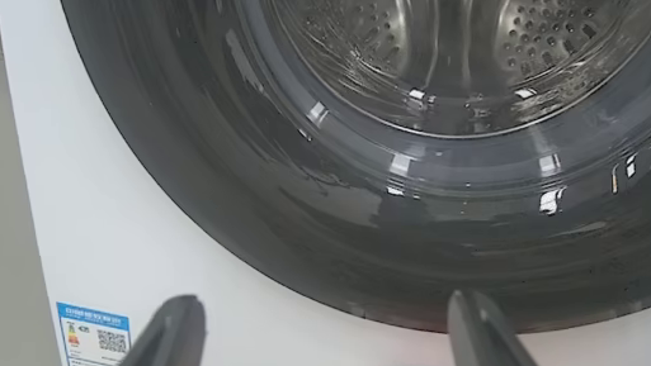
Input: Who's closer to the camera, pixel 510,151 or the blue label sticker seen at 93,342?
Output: Pixel 510,151
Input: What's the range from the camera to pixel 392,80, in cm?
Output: Approximately 46.1 centimeters
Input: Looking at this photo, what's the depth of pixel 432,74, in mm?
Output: Approximately 458 millimeters
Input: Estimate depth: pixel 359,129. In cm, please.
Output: Approximately 46.8 centimeters
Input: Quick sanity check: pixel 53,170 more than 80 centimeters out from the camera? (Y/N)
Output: N
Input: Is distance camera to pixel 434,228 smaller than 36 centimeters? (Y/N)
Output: N
